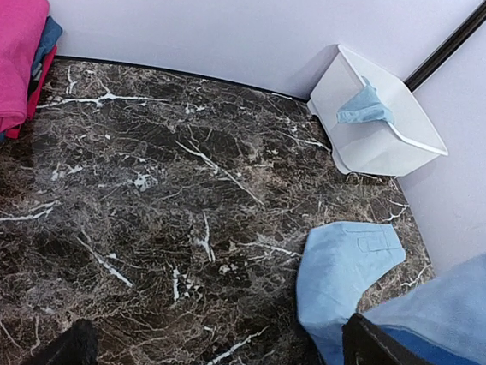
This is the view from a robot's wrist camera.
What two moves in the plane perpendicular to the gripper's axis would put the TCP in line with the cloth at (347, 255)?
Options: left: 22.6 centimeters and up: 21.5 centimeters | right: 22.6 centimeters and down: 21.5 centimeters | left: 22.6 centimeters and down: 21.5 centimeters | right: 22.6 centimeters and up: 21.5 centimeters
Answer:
right: 22.6 centimeters and down: 21.5 centimeters
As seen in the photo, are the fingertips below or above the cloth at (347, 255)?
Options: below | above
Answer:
below
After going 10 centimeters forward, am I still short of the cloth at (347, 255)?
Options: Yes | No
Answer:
Yes
